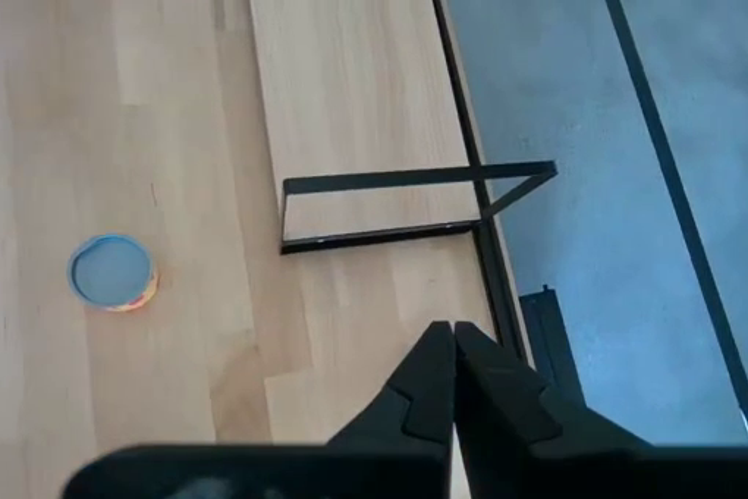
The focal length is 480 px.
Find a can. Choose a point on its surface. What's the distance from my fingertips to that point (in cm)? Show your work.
Where the fingertips would meet: at (444, 341), depth ≈ 10.9 cm
Can: at (110, 269), depth ≈ 40.1 cm
Forward = object depth − fingertip depth = 40.1 − 10.9 = 29.2 cm
Right of the fingertips ≈ -25.4 cm
Down from the fingertips ≈ -1.1 cm
Distance = √(forward² + right² + down²) = √(29.2² + (-25.4)² + (-1.1)²) = 38.7 cm
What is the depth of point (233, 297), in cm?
44.8
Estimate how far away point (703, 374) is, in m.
1.585
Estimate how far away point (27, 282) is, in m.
0.406
